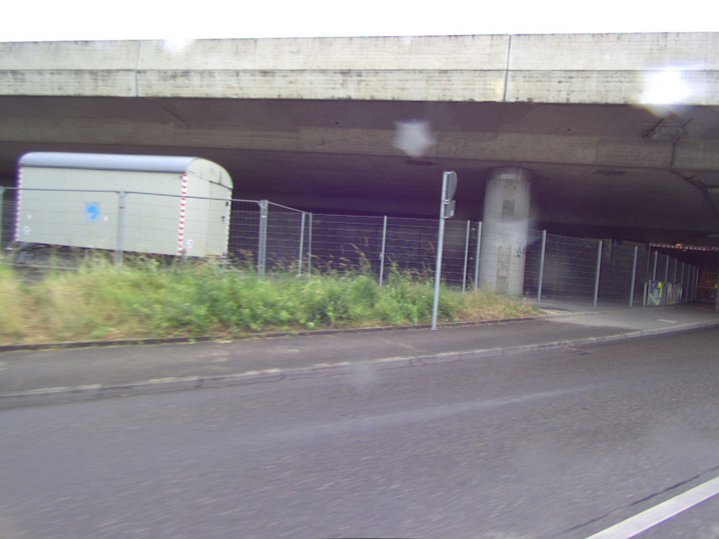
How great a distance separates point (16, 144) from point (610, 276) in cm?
3812

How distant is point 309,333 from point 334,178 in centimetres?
1513

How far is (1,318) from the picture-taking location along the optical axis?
6.42 m

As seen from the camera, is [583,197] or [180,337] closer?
[180,337]

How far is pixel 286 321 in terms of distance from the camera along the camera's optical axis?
8.11 m

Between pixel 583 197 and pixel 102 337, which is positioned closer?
pixel 102 337

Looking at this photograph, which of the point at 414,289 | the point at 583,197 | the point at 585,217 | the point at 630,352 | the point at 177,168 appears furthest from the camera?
the point at 585,217

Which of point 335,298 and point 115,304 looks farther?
point 335,298

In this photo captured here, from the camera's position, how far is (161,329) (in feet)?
23.0

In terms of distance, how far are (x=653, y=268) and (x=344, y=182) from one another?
14.5m

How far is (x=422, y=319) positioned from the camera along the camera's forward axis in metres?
9.42

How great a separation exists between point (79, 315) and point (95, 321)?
0.85 ft

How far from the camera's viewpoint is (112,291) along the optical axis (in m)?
7.41

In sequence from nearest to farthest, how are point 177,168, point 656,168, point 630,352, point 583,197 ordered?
1. point 630,352
2. point 177,168
3. point 656,168
4. point 583,197

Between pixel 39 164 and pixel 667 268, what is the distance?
81.2 feet

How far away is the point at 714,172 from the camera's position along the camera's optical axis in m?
13.7

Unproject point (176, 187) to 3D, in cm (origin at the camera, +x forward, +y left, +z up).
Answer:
(1089, 442, 192)

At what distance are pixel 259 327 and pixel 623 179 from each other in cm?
1475

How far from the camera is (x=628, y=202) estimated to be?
2108 cm

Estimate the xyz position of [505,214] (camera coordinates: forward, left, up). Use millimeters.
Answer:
(15208, -5058, 1835)

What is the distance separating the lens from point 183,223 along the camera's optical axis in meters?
11.0

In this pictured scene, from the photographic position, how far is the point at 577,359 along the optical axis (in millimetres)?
7309

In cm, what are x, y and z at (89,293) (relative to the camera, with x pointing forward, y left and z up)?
(746, 447, -39)
